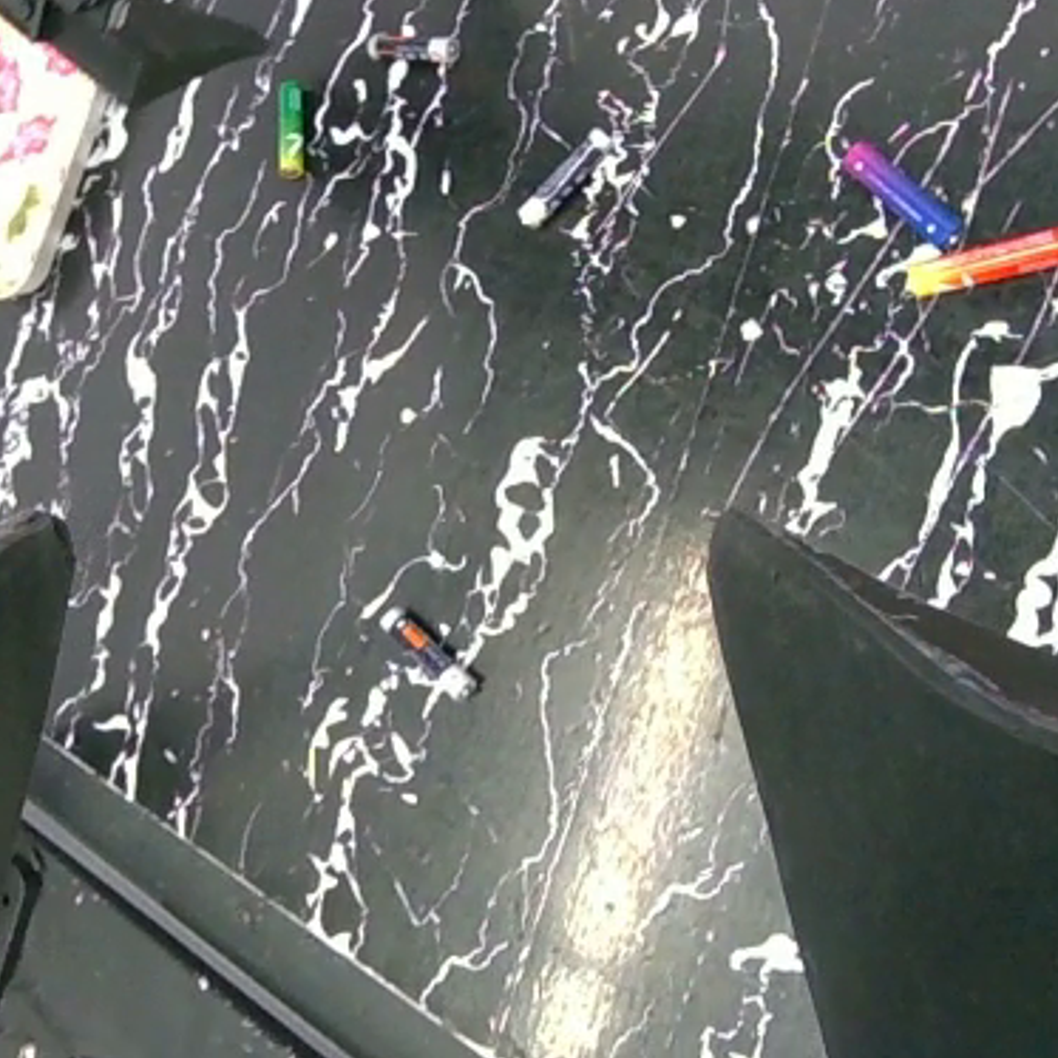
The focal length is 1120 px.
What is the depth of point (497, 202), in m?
0.430
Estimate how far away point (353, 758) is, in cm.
42.0
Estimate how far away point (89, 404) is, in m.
0.547
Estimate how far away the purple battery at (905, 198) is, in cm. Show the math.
Real span ~ 4.6 cm
Endpoints: (846, 148), (958, 243)
Apparent span = sqrt((958 - 846)**2 + (243 - 148)**2) = 147 px
Depth = focal length * real span / apparent span = 1120 * 4.6 / 147 = 35.0 cm
